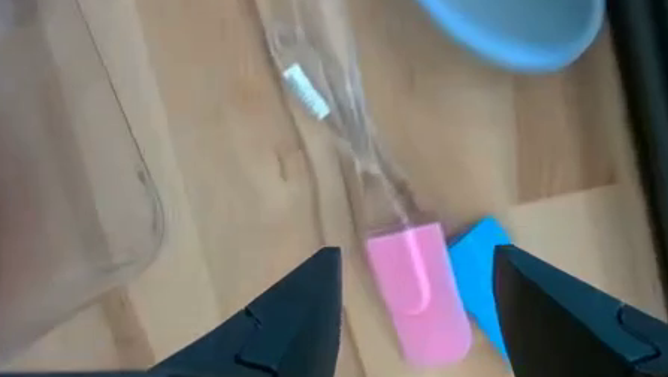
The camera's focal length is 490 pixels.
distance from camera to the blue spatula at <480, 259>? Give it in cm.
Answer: 19 centimeters
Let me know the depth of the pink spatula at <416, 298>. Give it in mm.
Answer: 194 millimeters
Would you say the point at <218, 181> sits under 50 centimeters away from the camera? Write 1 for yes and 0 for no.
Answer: 1
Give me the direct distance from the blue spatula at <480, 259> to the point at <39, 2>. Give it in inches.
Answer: 9 inches
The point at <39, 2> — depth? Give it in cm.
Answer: 22 centimeters
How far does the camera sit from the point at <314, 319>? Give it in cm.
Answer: 8 centimeters
